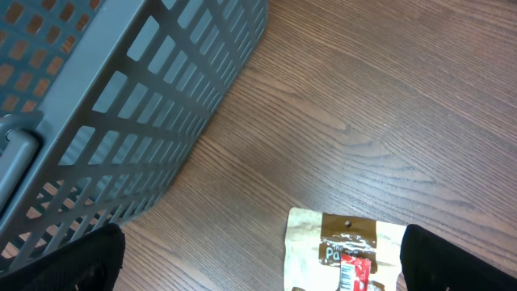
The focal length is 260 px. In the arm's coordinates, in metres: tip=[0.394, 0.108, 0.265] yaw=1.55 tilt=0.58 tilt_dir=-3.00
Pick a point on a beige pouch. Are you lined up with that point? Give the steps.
Beige pouch: at (324, 234)
Where the gripper would land: (280, 192)
Error right in the picture ≈ 0.058 m
Error up in the picture ≈ -0.054 m
Picture right, in the arm's axes = (cos(yaw), sin(yaw)) = (cos(1.55), sin(1.55)) = (0.021, 1.000)
Picture up, in the arm's axes = (-sin(yaw), cos(yaw)) = (-1.000, 0.021)
Move = error right × picture right + error up × picture up = 0.058 × (0.021, 1.000) + (-0.054) × (-1.000, 0.021) = (0.055, 0.057) m
New position = tip + move = (0.394, 0.108) + (0.055, 0.057) = (0.449, 0.165) m
Length of the move = √(0.055² + 0.057²) = 0.079 m
Lined up (within 0.02 m)? 0.079 ≥ 0.02, so no
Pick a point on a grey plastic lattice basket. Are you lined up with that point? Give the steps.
Grey plastic lattice basket: at (121, 68)
Where the gripper would land: (280, 192)
Error right in the picture ≈ -0.079 m
Error up in the picture ≈ 0.080 m
Picture right, in the arm's axes = (cos(yaw), sin(yaw)) = (cos(1.55), sin(1.55)) = (0.021, 1.000)
Picture up, in the arm's axes = (-sin(yaw), cos(yaw)) = (-1.000, 0.021)
Move = error right × picture right + error up × picture up = -0.079 × (0.021, 1.000) + 0.080 × (-1.000, 0.021) = (-0.082, -0.077) m
New position = tip + move = (0.394, 0.108) + (-0.082, -0.077) = (0.312, 0.031) m
Length of the move = √((-0.082)² + (-0.077)²) = 0.112 m
Lined up (within 0.02 m)? 0.112 ≥ 0.02, so no
